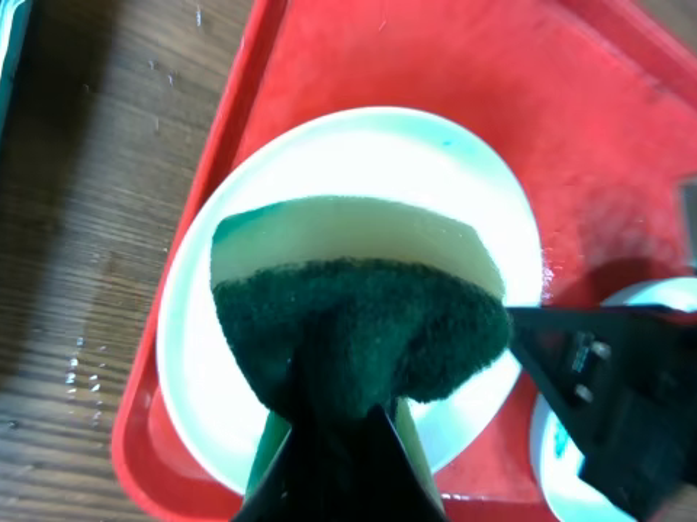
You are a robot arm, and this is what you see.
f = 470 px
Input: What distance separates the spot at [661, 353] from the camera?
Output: 0.179m
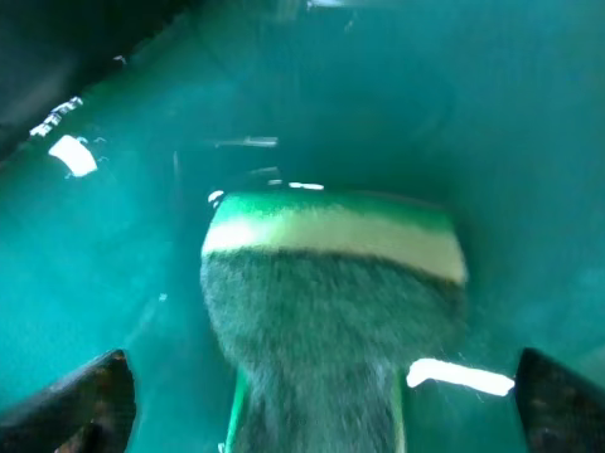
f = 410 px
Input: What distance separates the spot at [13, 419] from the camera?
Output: 0.067m
